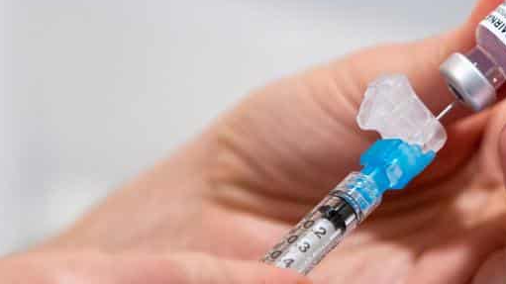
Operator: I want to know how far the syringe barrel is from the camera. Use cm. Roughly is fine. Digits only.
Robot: 37
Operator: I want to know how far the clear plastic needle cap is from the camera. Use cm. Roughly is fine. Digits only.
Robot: 37
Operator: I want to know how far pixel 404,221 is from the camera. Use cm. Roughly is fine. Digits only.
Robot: 44
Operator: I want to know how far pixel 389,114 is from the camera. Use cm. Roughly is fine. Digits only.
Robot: 37
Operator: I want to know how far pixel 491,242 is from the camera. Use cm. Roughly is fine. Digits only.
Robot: 41
